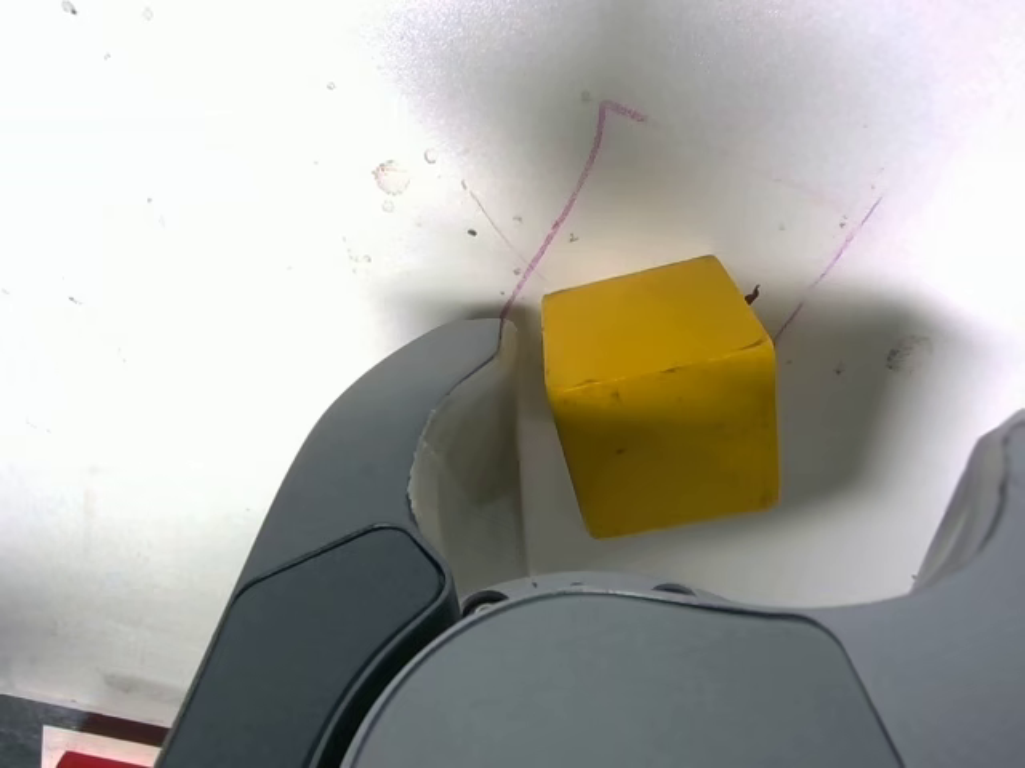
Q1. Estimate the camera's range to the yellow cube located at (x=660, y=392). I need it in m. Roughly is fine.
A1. 0.11 metres

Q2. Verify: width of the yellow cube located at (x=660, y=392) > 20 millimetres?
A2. yes

